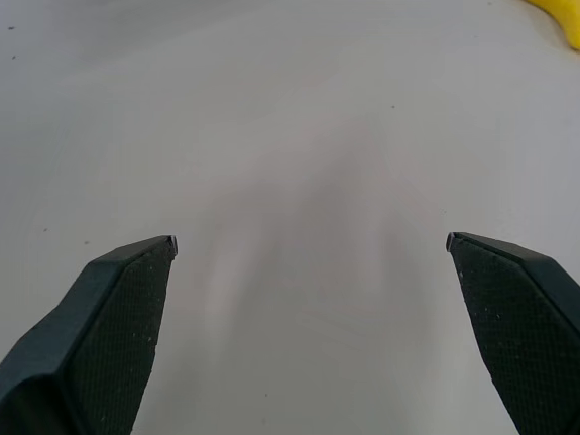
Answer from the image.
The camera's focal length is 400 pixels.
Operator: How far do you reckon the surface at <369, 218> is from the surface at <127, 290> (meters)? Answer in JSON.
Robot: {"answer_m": 0.152}
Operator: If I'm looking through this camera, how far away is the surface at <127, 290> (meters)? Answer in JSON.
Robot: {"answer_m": 0.074}
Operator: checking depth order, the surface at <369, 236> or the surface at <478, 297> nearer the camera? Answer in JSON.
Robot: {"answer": "surface at <478, 297>"}
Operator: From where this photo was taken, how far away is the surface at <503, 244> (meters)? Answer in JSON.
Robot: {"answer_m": 0.088}
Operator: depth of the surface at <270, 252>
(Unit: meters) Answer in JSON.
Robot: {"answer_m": 0.189}
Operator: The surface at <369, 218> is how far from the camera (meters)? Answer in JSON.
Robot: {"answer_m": 0.207}
